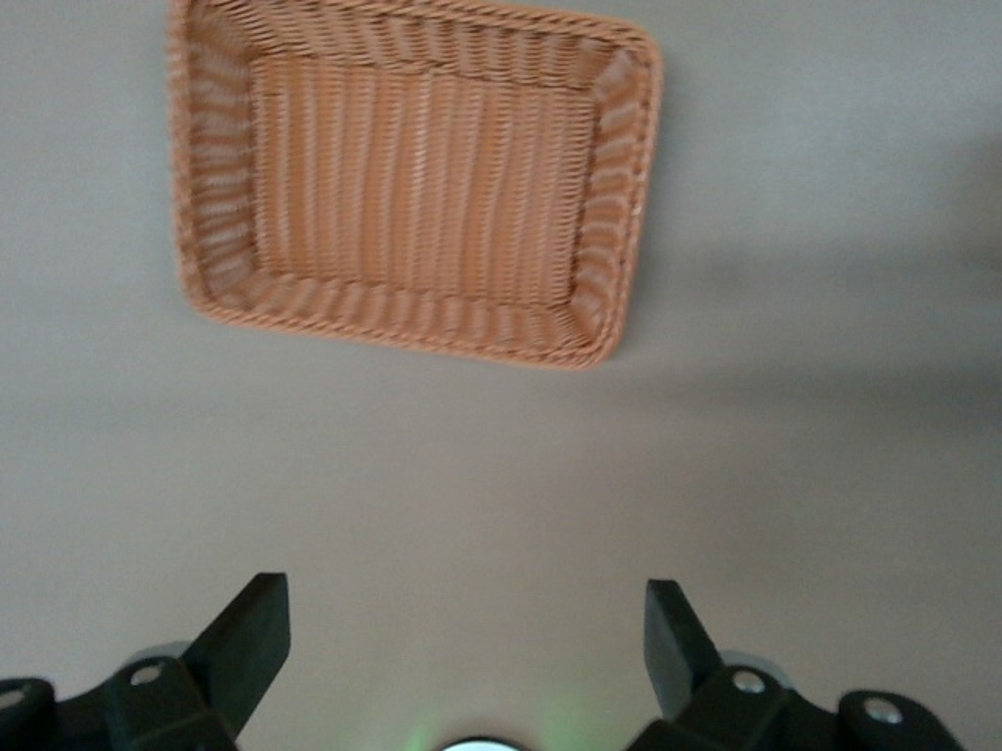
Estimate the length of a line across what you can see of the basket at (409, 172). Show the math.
Actual size ≈ 33.9 cm
Edges: (175, 141), (644, 201)
Apparent size = √((644 − 175)² + (201 − 141)²) = 473 px
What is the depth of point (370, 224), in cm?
50.0
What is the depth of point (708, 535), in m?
0.559
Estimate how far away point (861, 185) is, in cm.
47.7
